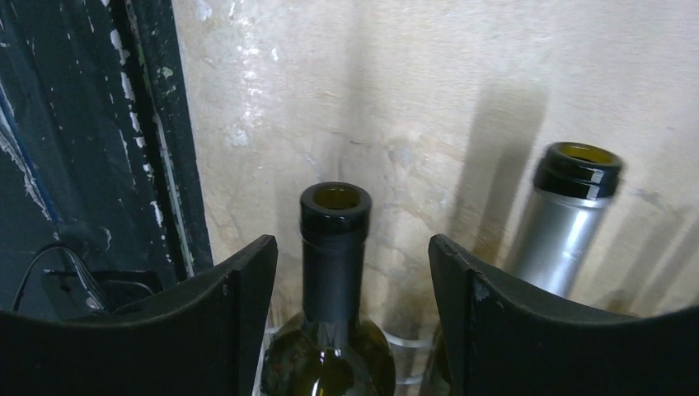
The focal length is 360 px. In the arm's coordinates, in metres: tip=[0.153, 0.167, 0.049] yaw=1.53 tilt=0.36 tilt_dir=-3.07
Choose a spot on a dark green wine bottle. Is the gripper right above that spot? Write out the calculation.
Dark green wine bottle: pixel (333, 221)
Going straight down, the gripper lands at: (352, 240)
Offset right in the image ≈ -0.007 m
Offset up in the image ≈ 0.018 m
Image right, in the arm's axes = (cos(yaw), sin(yaw)) = (cos(1.53), sin(1.53)) = (0.041, 0.999)
Image up, in the arm's axes = (-sin(yaw), cos(yaw)) = (-0.999, 0.041)
Move = offset right · image right + offset up · image up = -0.007 · (0.041, 0.999) + 0.018 · (-0.999, 0.041) = (-0.018, -0.006) m
Target = tip + move = (0.153, 0.167) + (-0.018, -0.006) = (0.135, 0.161) m
Distance to move = √((-0.018)² + (-0.006)²) = 0.019 m
Lined up (within 0.02 m)? 0.019 < 0.02, so yes
